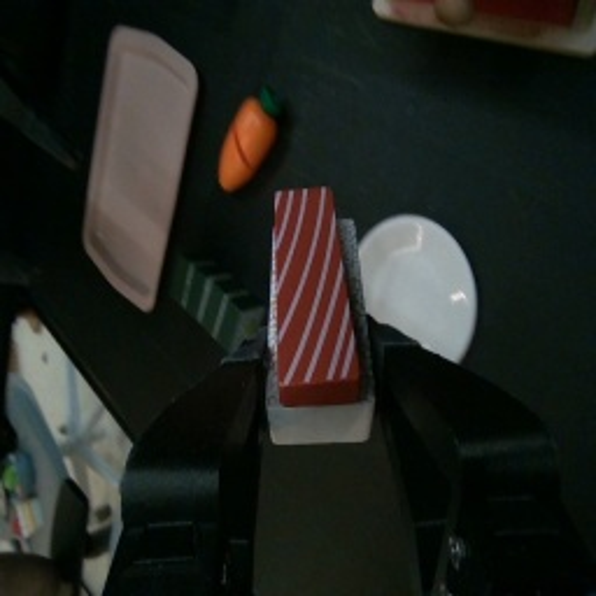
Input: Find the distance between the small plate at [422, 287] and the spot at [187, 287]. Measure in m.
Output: Looks like 0.237 m.
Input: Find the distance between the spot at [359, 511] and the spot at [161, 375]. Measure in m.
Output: Looks like 0.272 m.
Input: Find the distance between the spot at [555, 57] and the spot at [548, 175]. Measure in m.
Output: Looks like 0.057 m.
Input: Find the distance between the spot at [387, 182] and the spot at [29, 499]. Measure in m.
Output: Looks like 1.580 m.
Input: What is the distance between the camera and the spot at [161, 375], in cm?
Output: I'd estimate 46.1 cm.
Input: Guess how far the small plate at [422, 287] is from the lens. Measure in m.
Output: Estimated at 0.288 m.
